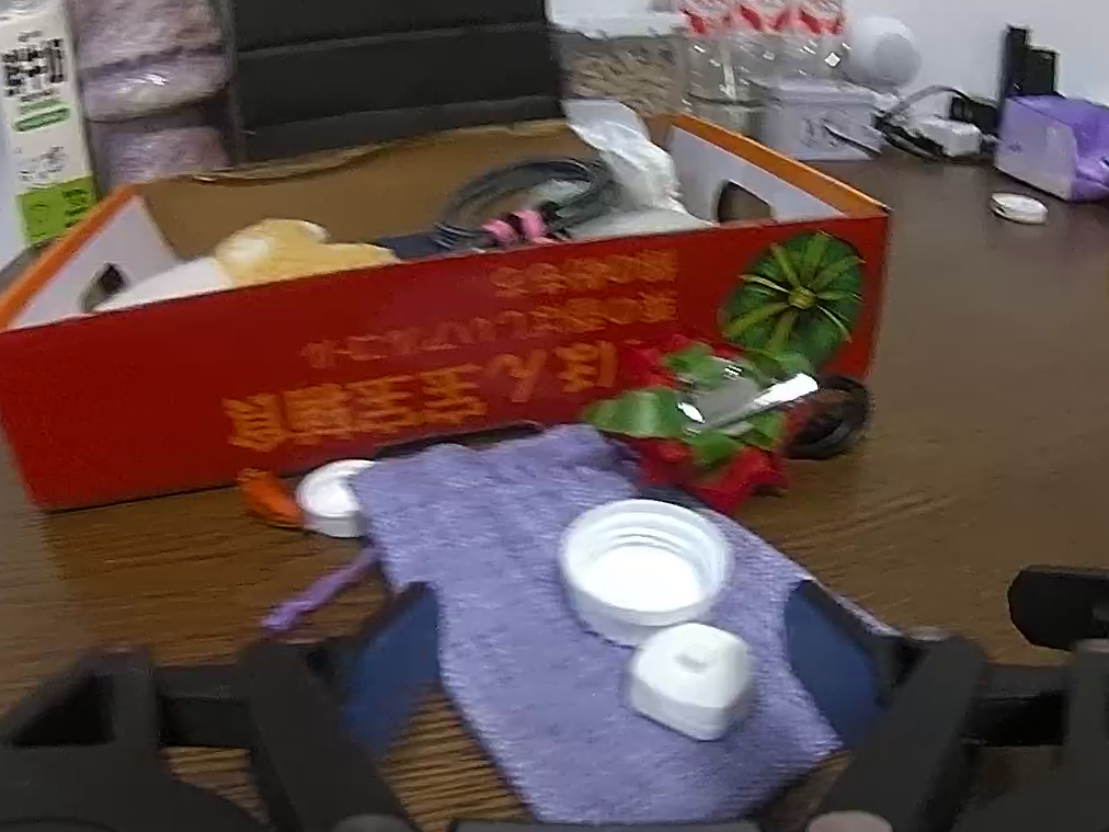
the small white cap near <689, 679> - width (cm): 2.8
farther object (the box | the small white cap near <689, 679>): box
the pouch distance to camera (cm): 19.0
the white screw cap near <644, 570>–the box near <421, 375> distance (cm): 10.4
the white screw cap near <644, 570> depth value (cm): 19.8
